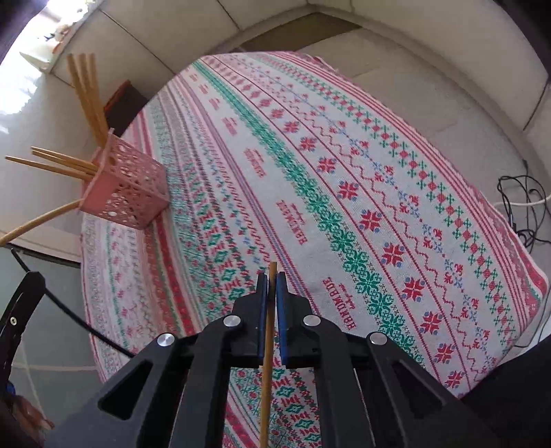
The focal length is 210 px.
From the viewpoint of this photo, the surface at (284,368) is 135 mm away.
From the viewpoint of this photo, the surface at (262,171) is 188 mm away.
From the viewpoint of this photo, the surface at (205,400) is 41 mm away.
